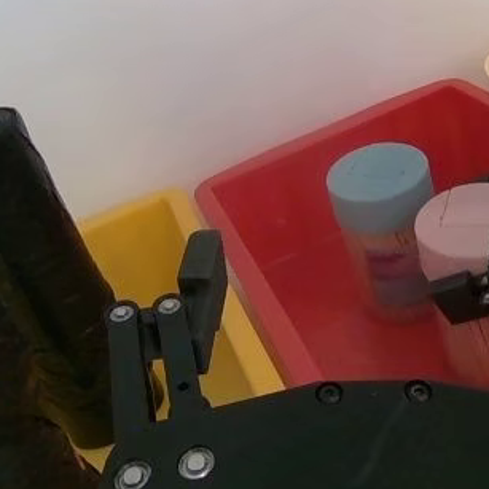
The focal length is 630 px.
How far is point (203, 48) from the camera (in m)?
0.362
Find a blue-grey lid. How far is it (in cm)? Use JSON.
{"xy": [381, 183], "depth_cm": 29.8}
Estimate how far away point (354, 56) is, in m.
0.405
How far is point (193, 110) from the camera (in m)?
0.373
